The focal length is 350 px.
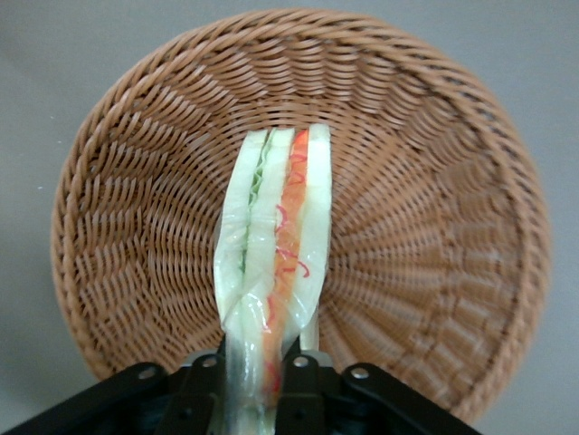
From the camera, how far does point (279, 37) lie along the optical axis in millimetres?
185

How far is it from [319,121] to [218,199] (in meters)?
0.086

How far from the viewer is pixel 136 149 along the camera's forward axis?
0.220 metres

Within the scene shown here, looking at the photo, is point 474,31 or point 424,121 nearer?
point 424,121

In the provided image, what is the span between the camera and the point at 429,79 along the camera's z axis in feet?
0.591

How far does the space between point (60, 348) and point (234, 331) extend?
0.778 feet

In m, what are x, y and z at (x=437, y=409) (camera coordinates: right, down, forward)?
(0.039, 0.050, 0.093)

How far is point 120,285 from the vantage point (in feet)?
0.806

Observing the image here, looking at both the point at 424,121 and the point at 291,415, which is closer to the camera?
the point at 291,415

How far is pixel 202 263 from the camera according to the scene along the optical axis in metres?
0.252

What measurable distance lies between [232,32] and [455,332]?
0.230 meters

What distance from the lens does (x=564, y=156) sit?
24.0cm

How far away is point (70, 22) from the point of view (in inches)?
9.38

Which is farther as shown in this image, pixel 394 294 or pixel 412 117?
pixel 394 294

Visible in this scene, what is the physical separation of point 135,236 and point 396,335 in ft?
0.662

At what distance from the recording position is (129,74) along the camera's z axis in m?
0.189

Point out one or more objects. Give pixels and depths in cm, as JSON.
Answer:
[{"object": "triangular pale-bread sandwich", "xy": [276, 245], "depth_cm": 15.0}]

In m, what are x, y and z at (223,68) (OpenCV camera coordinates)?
(-0.039, -0.088, 0.199)
